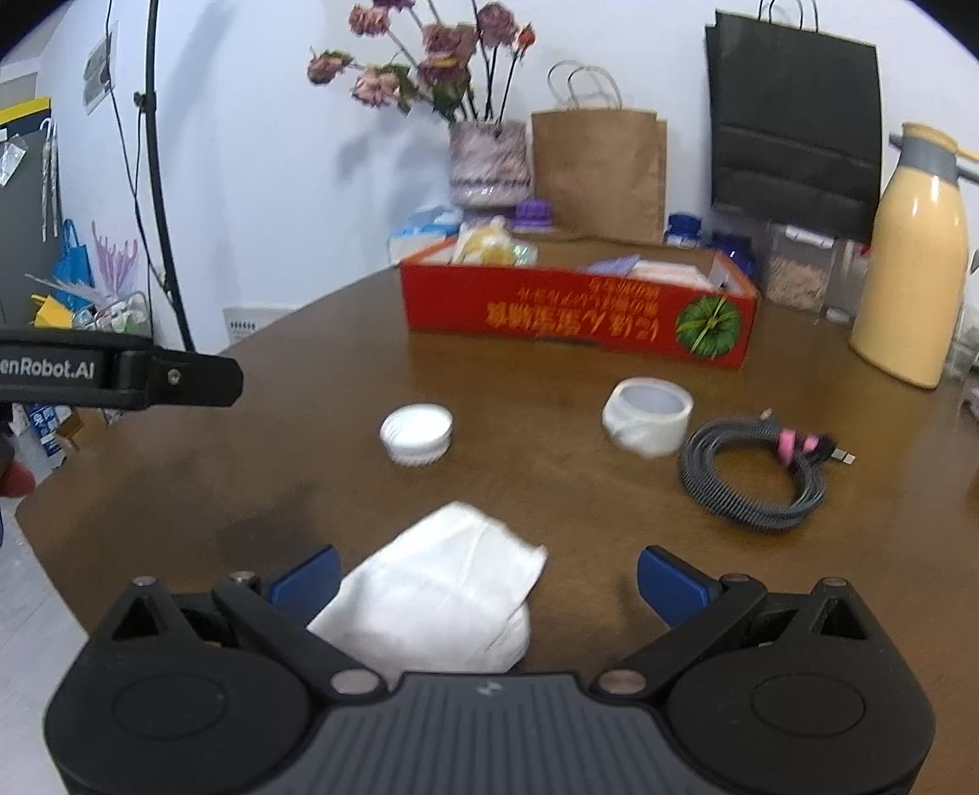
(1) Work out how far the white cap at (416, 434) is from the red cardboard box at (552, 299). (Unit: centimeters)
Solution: About 19.2 cm
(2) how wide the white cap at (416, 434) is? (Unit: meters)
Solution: About 0.041 m
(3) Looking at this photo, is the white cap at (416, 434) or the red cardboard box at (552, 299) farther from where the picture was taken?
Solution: The red cardboard box
